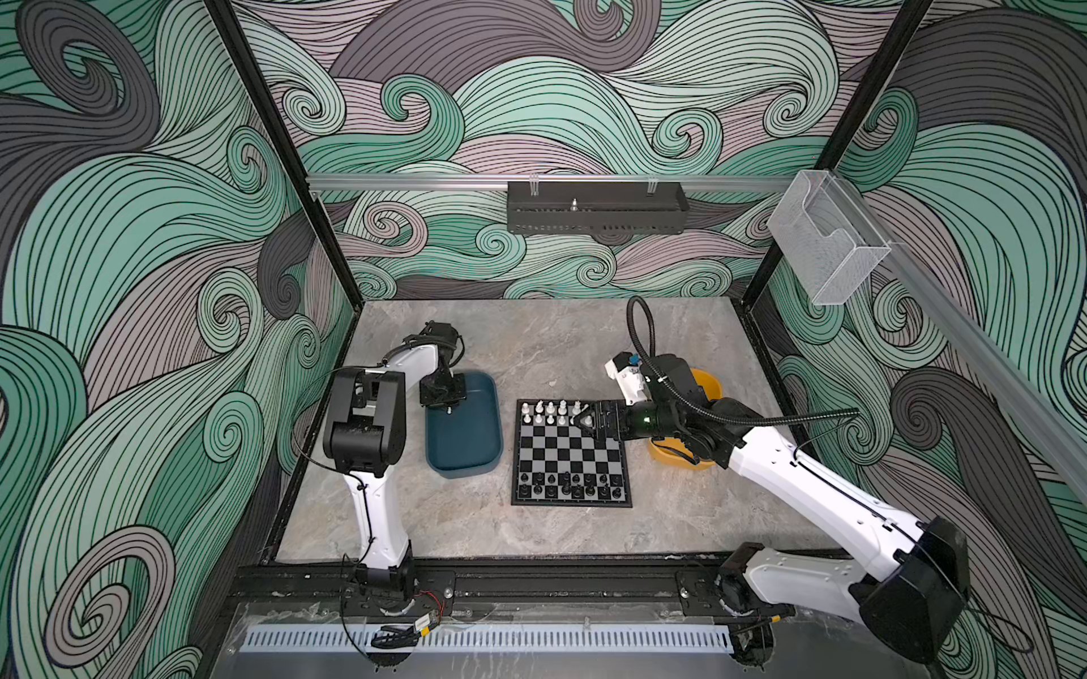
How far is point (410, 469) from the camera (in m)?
0.909
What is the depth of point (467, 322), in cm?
120.2
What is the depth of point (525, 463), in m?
0.894
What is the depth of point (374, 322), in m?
1.193
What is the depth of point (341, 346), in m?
1.196
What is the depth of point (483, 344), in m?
1.151
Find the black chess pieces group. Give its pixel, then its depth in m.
(571, 484), 0.861 m
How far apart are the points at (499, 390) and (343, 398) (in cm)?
52.3
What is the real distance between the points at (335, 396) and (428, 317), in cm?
66.9
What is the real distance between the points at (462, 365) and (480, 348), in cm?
7.9
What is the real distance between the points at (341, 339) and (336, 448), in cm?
73.8
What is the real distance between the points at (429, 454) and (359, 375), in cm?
33.5
